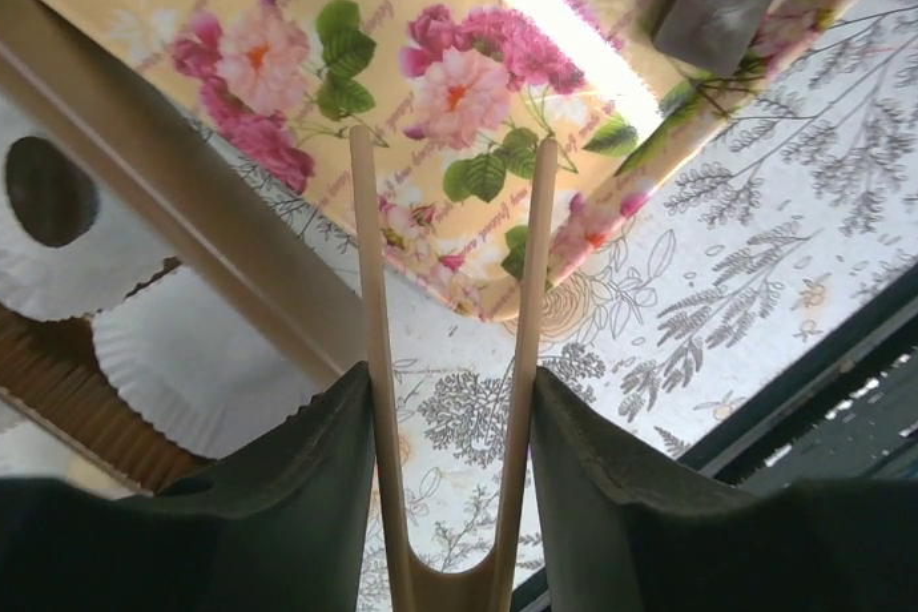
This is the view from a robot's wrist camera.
If the arm must grab whichever item is horizontally nearer the left edge of the image, which does it take, the white paper cup at column 197, row 370 or the chocolate at column 52, row 190?
Answer:
The chocolate
Which way should the gripper drift, right or left, to bump into the white paper cup at column 197, row 370?
Answer:
Left
If the next step is backing off from the chocolate at column 52, row 190, which way, right or left in the camera image, should the gripper head?
Answer:
Right
